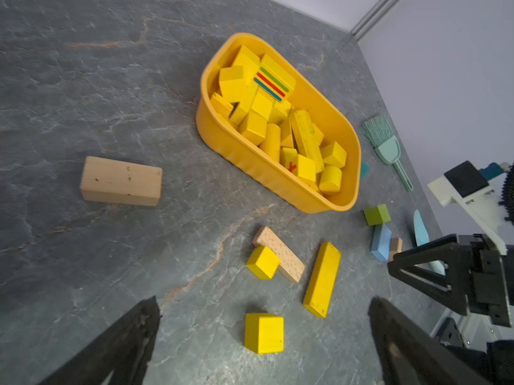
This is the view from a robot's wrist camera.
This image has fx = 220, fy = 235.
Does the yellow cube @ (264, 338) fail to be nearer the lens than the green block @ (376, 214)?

no

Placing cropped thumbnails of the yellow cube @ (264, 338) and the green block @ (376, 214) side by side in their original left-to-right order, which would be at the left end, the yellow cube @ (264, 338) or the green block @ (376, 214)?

the yellow cube

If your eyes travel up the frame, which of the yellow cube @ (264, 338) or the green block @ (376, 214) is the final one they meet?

the green block

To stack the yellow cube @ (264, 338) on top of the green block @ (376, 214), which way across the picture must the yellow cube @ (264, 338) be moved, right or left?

right

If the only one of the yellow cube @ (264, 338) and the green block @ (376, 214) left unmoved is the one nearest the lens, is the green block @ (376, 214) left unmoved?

no

